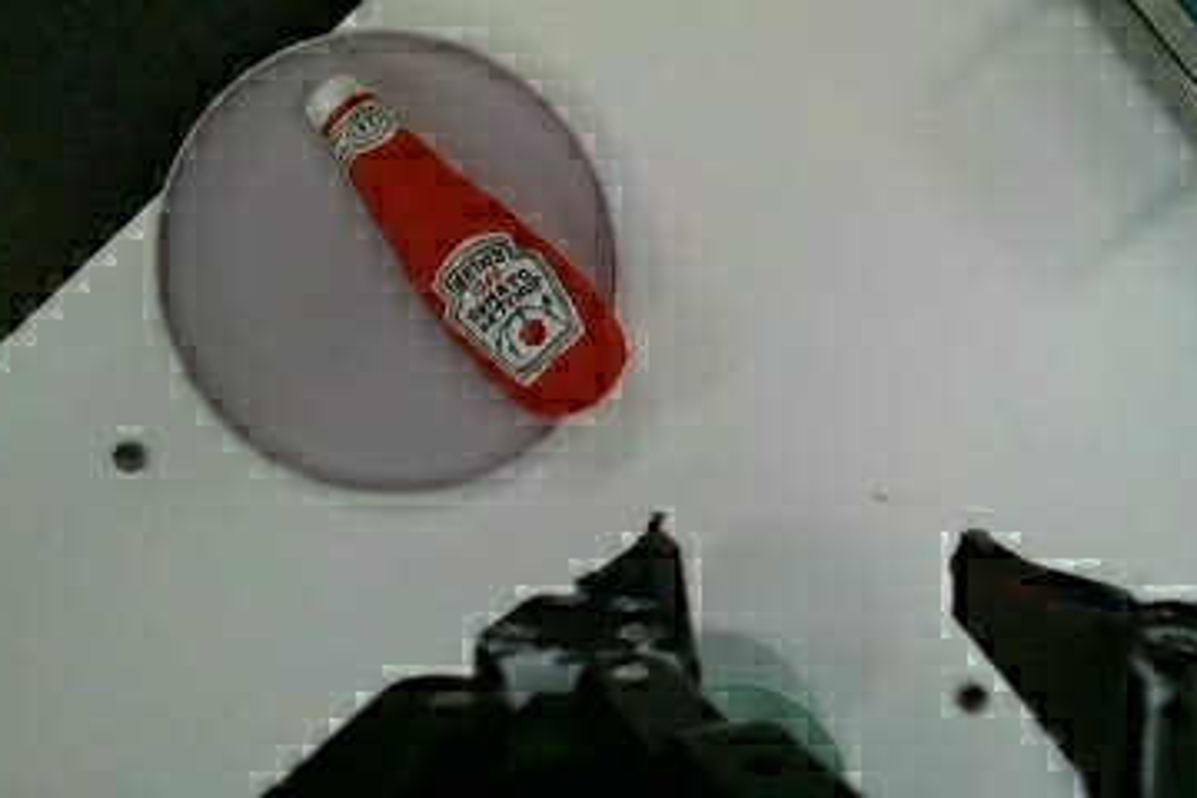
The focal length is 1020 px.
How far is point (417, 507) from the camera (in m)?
0.530
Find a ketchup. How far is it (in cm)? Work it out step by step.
Position in the image: (523, 310)
Opposite edges: (309, 100), (603, 394)
Apparent size = sqrt((603 - 309)**2 + (394 - 100)**2) = 416 px
Real size ~ 21.2 cm
Depth = focal length * real size / apparent size = 1020 * 21.2 / 416 = 52.0 cm
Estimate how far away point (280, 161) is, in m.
0.516
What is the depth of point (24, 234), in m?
1.208
